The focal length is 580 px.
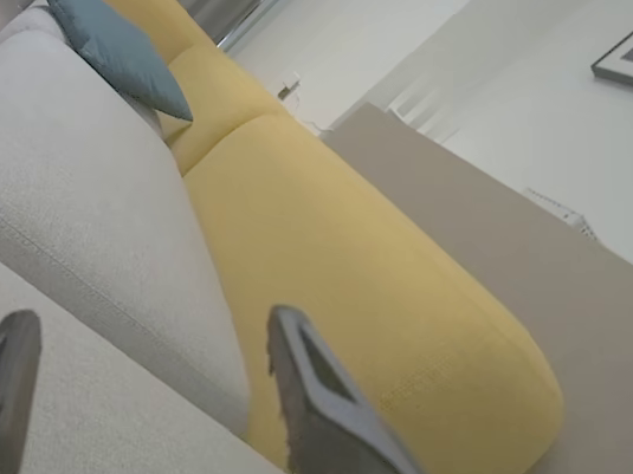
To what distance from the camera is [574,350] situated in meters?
1.061

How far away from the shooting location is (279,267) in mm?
1094

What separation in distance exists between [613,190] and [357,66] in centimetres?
97.3

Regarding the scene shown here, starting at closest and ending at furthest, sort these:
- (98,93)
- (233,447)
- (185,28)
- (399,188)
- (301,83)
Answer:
(233,447)
(98,93)
(399,188)
(301,83)
(185,28)

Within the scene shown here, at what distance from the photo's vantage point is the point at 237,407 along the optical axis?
0.794 m

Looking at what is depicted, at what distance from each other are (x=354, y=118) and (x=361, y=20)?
679mm

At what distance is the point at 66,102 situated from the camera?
0.982 m

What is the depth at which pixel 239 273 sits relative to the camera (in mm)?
1158

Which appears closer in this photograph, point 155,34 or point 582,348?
point 582,348

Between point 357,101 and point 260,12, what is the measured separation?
1834 millimetres

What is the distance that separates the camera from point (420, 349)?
80.8 centimetres

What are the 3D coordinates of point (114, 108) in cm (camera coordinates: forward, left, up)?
(128.4, 45.4, 30.1)

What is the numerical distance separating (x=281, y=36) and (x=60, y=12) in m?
1.591

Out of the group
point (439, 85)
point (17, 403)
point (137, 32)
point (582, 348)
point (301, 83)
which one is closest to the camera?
point (17, 403)

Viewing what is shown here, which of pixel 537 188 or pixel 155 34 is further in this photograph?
pixel 155 34

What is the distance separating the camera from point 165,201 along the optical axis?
1.076 m

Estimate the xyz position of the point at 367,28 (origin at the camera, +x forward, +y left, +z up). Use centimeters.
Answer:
(239.5, -17.9, 79.3)

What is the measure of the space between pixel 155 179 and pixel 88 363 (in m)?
0.762

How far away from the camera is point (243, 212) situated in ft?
4.346

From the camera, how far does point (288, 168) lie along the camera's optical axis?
135.6 cm

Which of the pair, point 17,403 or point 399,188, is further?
point 399,188

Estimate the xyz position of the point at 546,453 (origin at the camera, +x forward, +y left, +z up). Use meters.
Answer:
(0.965, -0.337, -0.328)

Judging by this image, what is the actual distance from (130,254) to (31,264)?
159mm
